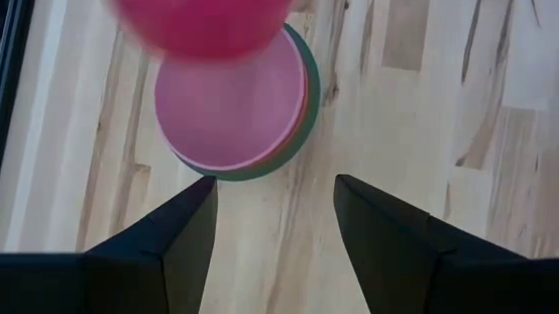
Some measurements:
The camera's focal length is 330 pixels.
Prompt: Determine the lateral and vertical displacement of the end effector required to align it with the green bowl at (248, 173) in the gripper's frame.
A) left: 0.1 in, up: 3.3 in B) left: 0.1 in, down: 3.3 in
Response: B) left: 0.1 in, down: 3.3 in

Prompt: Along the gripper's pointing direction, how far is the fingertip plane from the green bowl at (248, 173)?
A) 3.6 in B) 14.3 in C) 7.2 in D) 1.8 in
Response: C) 7.2 in

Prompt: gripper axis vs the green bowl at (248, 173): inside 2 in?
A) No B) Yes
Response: A) No

